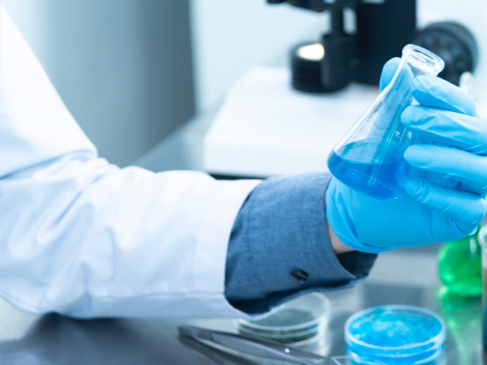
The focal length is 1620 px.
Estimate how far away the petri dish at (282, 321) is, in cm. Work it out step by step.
Edges: (240, 333), (328, 299)
Actual span ≈ 6.2 cm
Apparent span = √((328 − 240)² + (333 − 299)²) = 94 px
Distance from the camera = focal length × actual span ÷ apparent span = 1620 × 6.2 ÷ 94 = 106.9 cm
